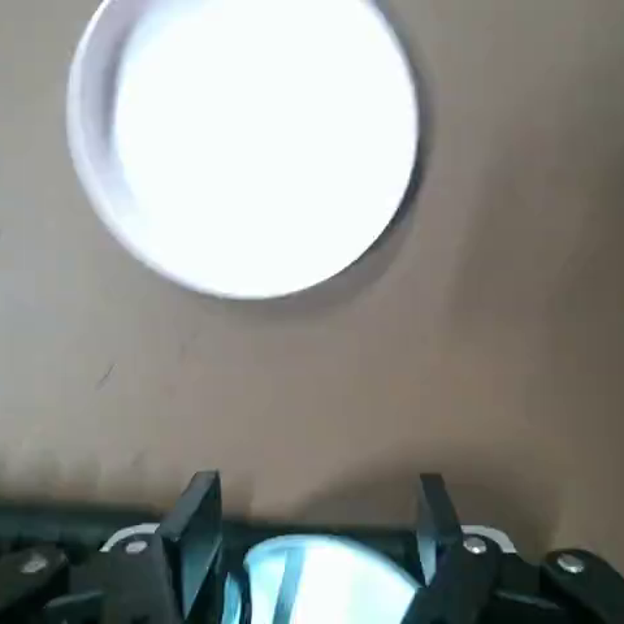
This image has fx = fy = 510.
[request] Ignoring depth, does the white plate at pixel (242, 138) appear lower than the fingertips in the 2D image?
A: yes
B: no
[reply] B
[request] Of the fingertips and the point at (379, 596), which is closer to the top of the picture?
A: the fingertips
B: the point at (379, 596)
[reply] A
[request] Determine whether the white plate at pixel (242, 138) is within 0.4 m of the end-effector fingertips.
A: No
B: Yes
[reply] B
